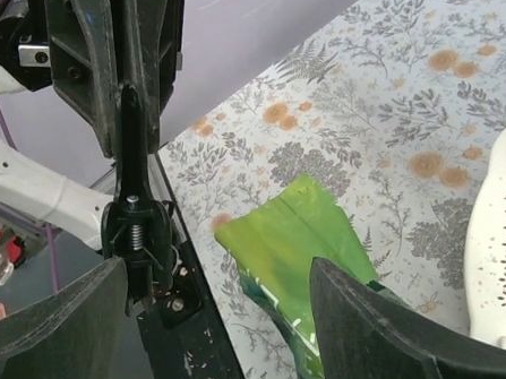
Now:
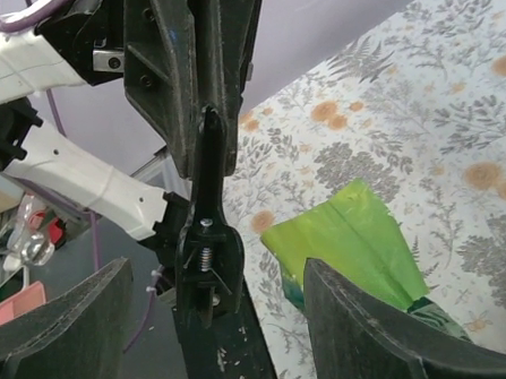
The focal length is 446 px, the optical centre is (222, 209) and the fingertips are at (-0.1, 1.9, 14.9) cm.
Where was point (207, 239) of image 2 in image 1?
[135, 215]
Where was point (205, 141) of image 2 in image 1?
[123, 116]
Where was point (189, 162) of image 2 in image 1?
[111, 140]
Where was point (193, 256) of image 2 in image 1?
[121, 233]
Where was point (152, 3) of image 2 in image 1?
out of view
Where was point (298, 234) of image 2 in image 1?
[251, 230]
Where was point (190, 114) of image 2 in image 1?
[110, 94]
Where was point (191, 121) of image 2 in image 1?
[111, 100]
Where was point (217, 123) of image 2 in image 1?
[136, 100]
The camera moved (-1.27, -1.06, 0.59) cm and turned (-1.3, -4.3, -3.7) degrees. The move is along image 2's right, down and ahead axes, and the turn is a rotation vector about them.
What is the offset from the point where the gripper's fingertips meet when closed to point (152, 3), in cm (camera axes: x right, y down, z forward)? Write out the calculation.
Match in image 1: out of view, so can't triangulate
Depth by eye ~ 16.4 cm
Right of the camera = (x - centre x) * depth / focal length = (152 - 222) * 16.4 / 446 = -2.6 cm
Down from the camera = (y - centre y) * depth / focal length = (3 - 209) * 16.4 / 446 = -7.6 cm
Offset = (right, down, depth) - fingertips = (-2.6, -7.6, 16.4) - (-0.1, 1.9, 14.9) = (-2.5, -9.5, 1.5) cm
If I closed now, would that point be between the fingertips? no
